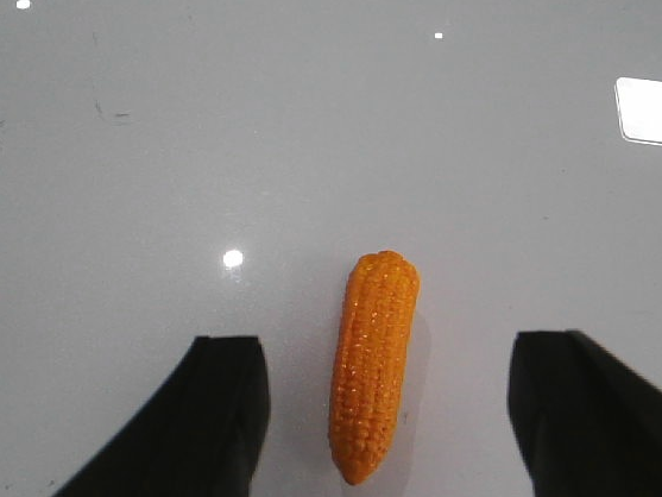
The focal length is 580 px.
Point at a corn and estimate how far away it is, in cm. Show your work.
Position in the image: (374, 364)
Edges: (350, 484), (389, 250)
Span in pixels = sqrt((389 - 350)^2 + (484 - 250)^2) = 237 px
Physical span ≈ 13.8 cm
Depth = focal length * physical span / span in pixels = 580 * 13.8 / 237 = 33.8 cm
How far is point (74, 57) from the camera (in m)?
0.523
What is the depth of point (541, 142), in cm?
49.3
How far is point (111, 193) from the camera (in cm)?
44.0
